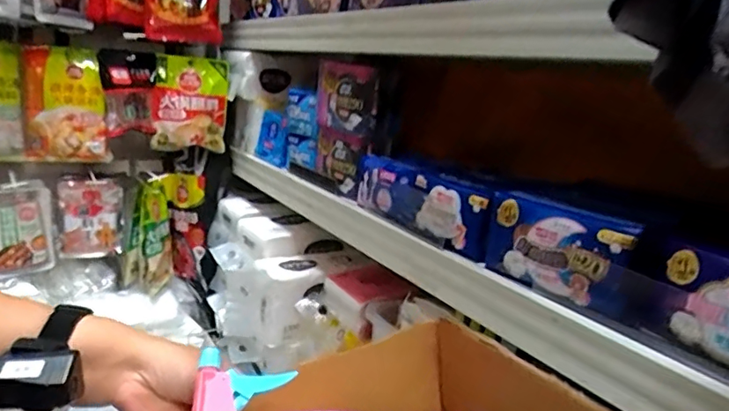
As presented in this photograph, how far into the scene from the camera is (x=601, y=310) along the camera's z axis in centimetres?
51.4

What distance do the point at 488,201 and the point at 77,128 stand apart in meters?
0.880

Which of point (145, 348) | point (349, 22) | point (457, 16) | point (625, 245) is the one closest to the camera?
point (145, 348)

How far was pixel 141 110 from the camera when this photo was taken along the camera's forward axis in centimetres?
108.7

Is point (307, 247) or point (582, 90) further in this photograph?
point (307, 247)

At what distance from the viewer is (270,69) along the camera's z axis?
1.213 m

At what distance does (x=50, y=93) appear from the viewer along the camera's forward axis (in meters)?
1.033

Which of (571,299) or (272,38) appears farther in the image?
(272,38)

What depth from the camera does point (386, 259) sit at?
76.9cm

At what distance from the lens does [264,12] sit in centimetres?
111.2

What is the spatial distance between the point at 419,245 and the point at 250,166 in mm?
642

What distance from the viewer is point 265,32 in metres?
1.197

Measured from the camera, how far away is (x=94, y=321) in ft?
1.302

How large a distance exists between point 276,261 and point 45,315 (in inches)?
25.90

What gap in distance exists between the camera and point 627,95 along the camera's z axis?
0.538 meters

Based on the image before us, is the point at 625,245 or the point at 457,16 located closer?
the point at 625,245

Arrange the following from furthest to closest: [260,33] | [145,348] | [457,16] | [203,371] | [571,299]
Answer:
[260,33], [457,16], [571,299], [145,348], [203,371]

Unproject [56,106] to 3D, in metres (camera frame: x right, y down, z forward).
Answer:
(-0.620, -0.200, 1.053)

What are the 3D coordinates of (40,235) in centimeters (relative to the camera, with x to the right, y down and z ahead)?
(-65.3, 6.1, 105.4)

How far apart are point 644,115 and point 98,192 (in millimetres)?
1075

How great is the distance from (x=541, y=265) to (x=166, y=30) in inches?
35.56

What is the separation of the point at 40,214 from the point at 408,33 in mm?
824

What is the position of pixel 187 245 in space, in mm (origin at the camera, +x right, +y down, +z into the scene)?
(-421, 96, 1245)
